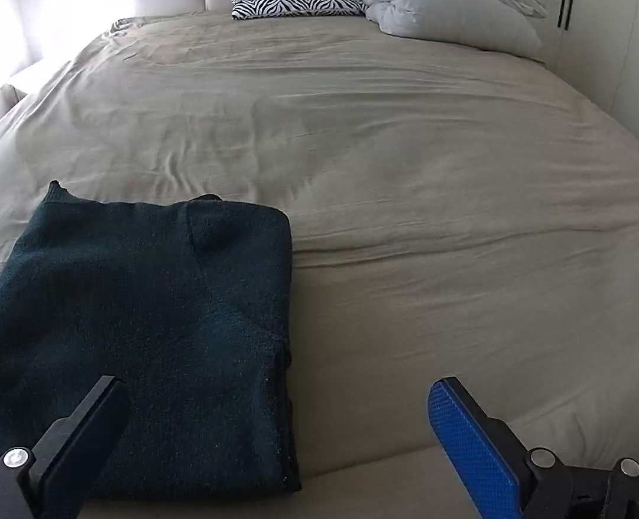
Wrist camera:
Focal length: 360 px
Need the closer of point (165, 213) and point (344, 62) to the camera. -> It looks like point (165, 213) is nearer.
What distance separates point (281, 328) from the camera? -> The camera is 28 centimeters from point (281, 328).
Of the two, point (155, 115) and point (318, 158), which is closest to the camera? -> I'd say point (318, 158).
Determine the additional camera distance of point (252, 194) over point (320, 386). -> It's 18 centimeters farther away.
